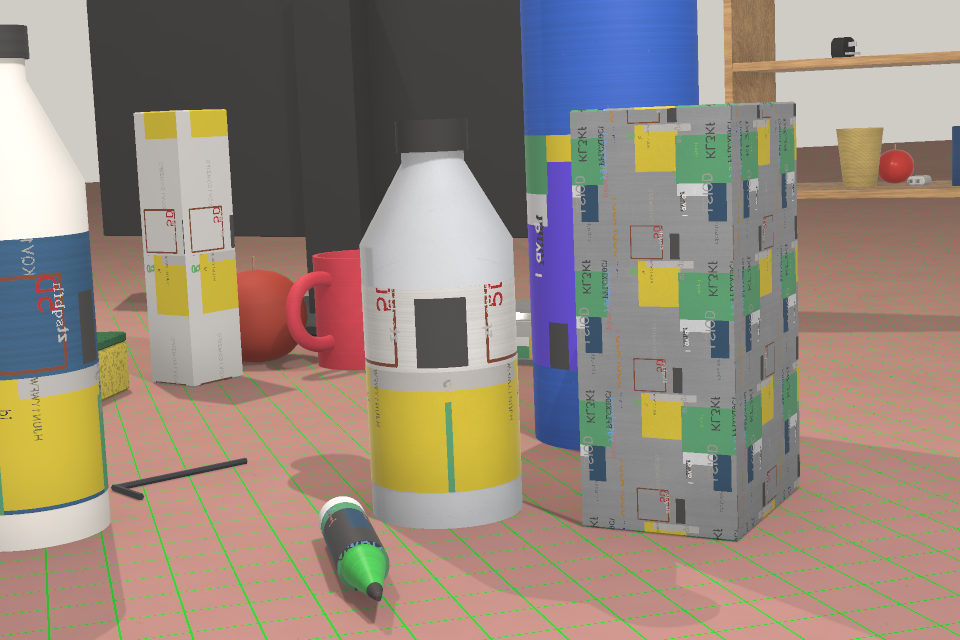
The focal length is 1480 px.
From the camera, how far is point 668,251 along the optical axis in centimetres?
56.1

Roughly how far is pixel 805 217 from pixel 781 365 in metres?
1.626

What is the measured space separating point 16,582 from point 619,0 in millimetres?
373

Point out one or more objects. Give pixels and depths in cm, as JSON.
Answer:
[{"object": "box", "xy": [188, 246], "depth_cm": 94.4}, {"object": "bottle", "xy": [440, 341], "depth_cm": 58.9}]

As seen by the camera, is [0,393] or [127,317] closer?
[0,393]

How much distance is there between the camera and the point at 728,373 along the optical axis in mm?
557

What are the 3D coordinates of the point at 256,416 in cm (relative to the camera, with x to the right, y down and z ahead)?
(-12.8, 5.5, 84.9)

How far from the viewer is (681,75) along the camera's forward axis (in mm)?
712

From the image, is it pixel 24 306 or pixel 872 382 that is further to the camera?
pixel 872 382

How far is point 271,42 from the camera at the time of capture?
1.240 metres

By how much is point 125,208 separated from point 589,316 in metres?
0.852

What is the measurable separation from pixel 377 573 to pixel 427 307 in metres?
0.126

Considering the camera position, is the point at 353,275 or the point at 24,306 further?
the point at 353,275

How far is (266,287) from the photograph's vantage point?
1018 millimetres

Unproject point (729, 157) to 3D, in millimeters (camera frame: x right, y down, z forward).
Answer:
(92, -60, 545)

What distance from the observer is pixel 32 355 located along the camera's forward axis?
58.6 centimetres

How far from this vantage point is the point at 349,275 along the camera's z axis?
986 mm

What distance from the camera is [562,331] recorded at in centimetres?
72.7
